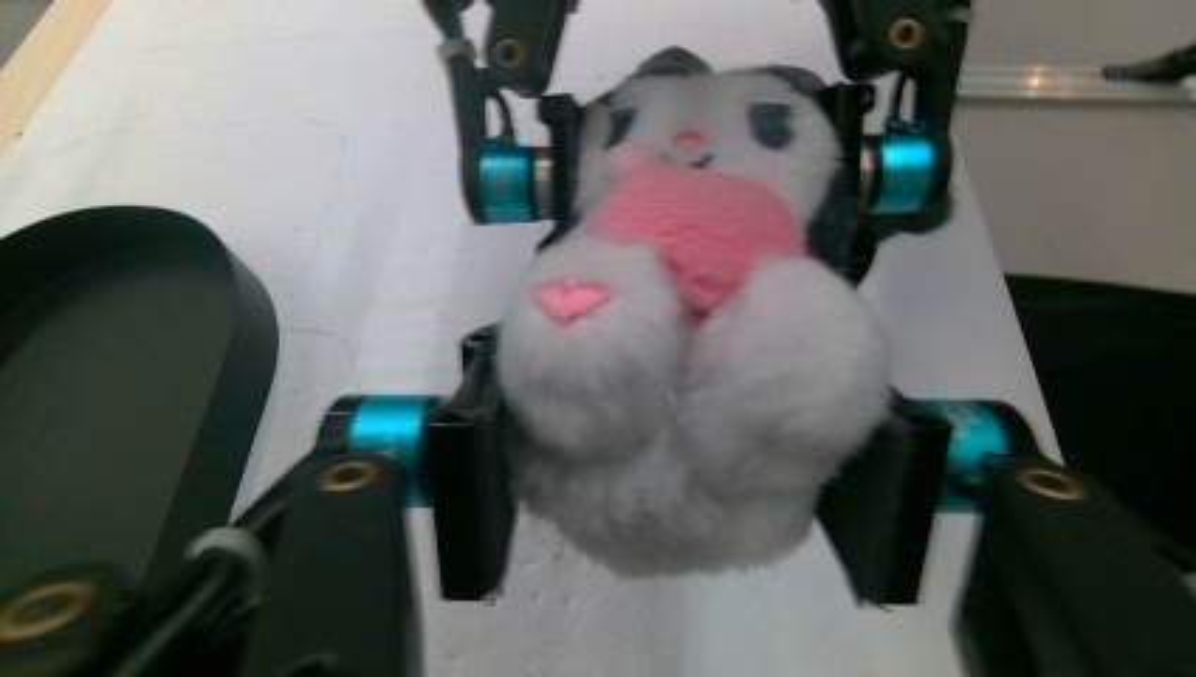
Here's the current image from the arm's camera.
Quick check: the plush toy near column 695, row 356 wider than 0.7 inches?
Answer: Yes.
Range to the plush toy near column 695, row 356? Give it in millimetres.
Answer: 73 millimetres.
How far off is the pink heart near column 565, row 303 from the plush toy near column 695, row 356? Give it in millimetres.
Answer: 17 millimetres.
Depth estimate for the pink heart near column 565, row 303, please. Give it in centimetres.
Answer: 7.0 centimetres.
